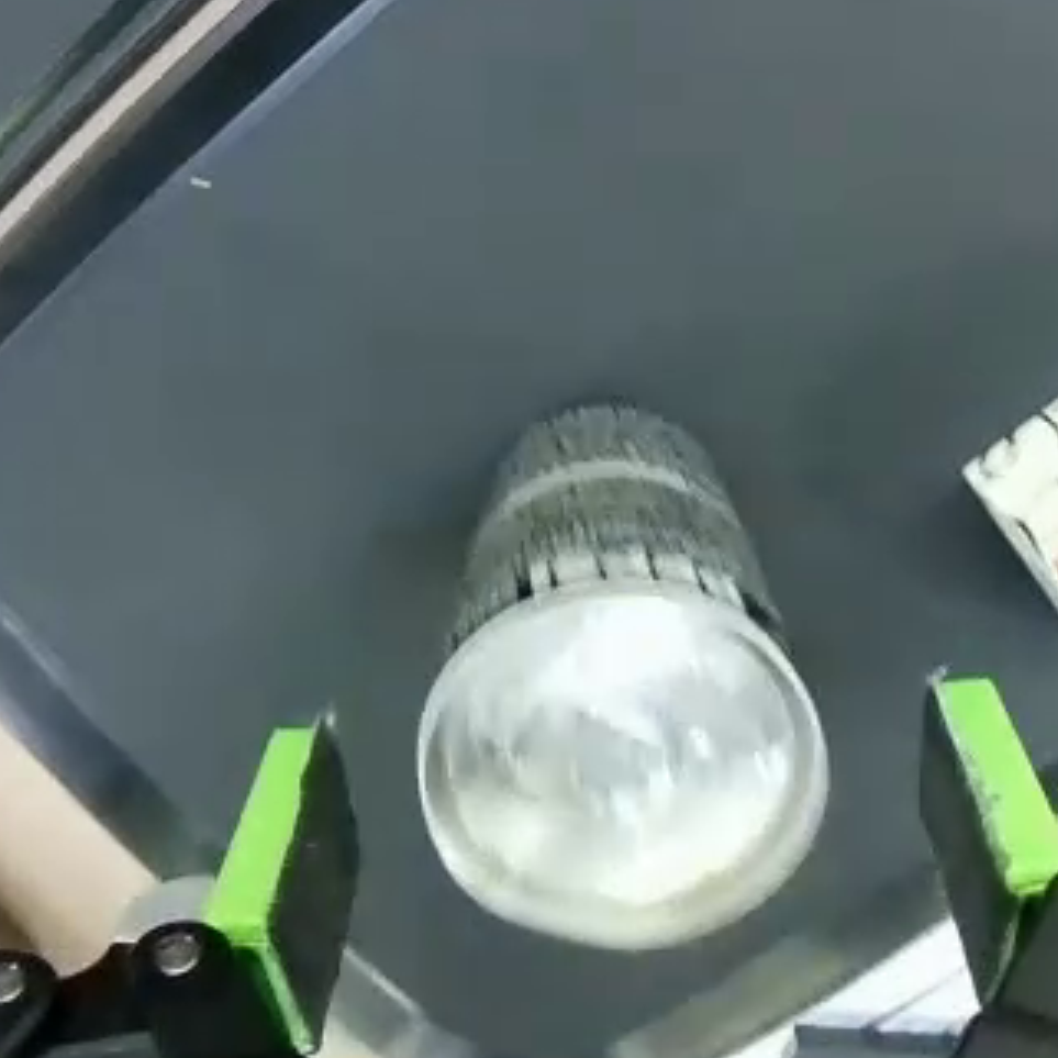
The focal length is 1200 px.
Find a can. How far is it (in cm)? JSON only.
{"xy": [621, 703], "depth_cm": 14.2}
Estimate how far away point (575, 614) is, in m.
0.140
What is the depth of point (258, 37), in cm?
23.1
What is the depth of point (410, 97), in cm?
23.6
